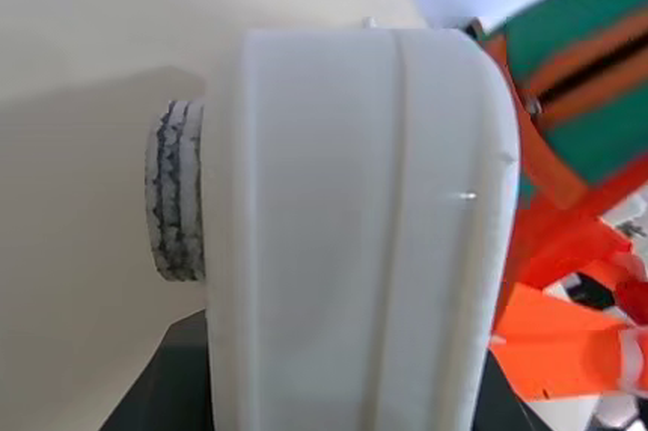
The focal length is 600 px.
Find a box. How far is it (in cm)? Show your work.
Pixel: (356, 297)
Edges: (210, 336), (489, 336)
Apparent span = 489 - 210 = 279 px
Real span: about 2.8 cm
Distance = focal length * real span / apparent span = 600 * 2.8 / 279 = 6.0 cm
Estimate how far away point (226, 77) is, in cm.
6.2
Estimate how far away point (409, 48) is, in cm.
6.1
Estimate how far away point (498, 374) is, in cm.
7.4
